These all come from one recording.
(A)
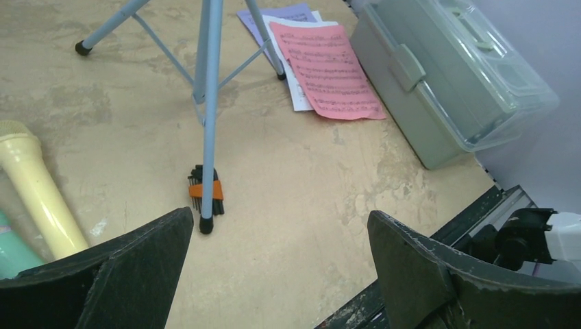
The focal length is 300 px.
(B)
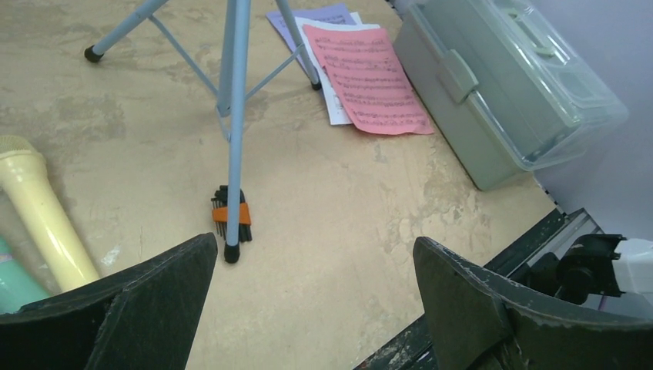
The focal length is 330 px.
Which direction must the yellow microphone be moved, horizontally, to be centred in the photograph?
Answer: right
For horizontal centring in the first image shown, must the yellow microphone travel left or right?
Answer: right
